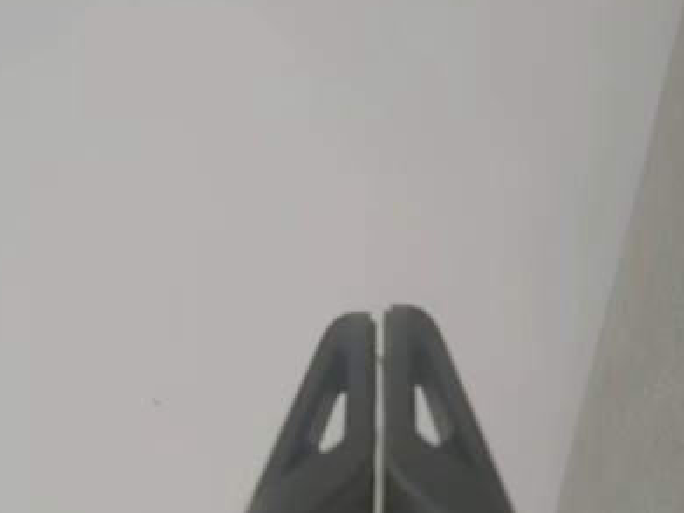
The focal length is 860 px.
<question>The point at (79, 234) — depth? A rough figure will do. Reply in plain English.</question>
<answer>The camera is separated from the point at (79, 234) by 568 millimetres.</answer>
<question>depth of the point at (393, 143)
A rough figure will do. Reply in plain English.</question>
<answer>The distance between the lens and the point at (393, 143) is 535 millimetres.</answer>
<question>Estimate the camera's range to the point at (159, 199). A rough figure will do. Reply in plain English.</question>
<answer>The estimated depth of the point at (159, 199) from the camera is 555 millimetres.</answer>
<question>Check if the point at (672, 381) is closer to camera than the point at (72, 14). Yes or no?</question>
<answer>Yes</answer>
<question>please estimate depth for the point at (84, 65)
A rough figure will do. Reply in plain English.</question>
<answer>The z-distance from the camera to the point at (84, 65) is 508 millimetres.</answer>
